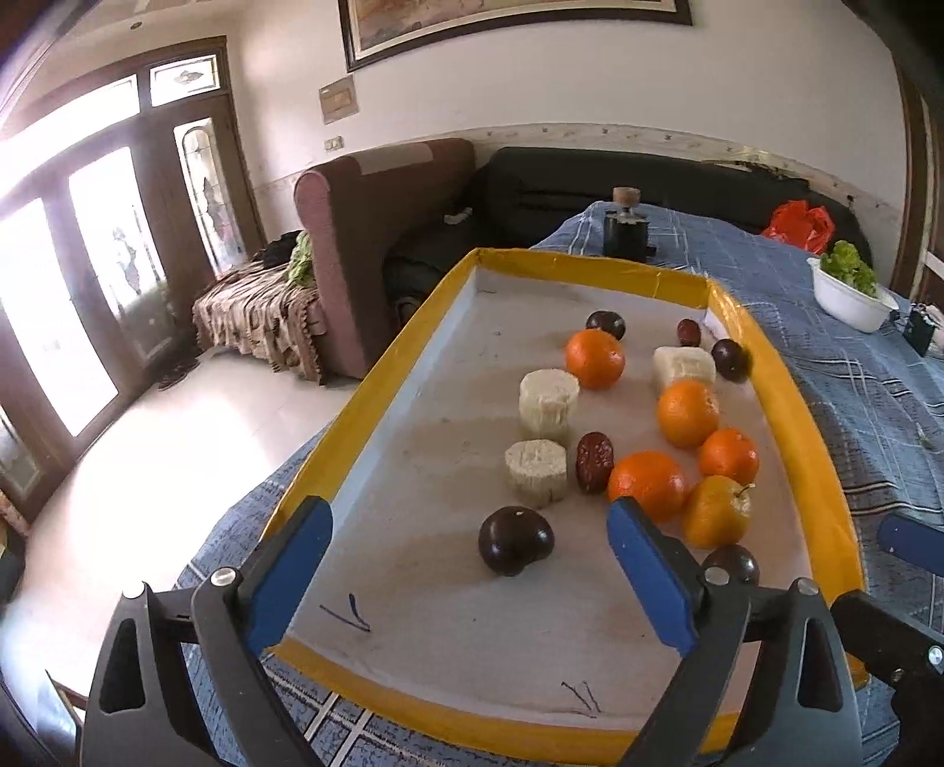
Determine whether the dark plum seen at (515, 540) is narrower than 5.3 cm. Yep
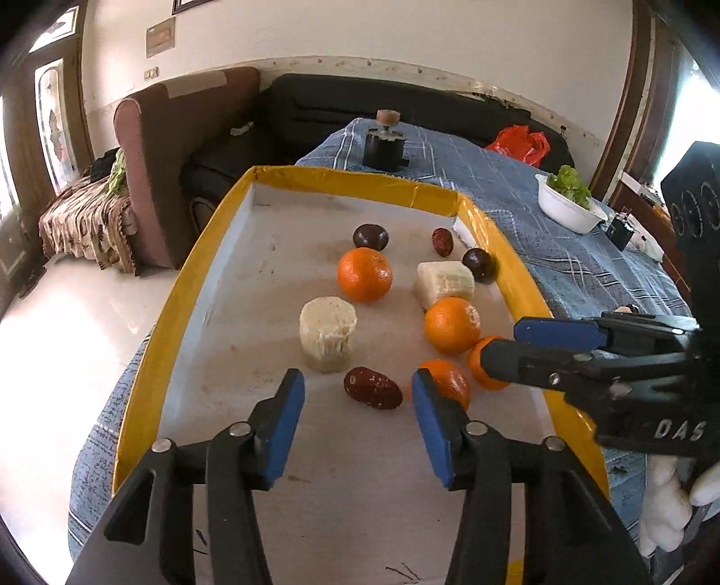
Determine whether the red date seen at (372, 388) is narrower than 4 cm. Yep
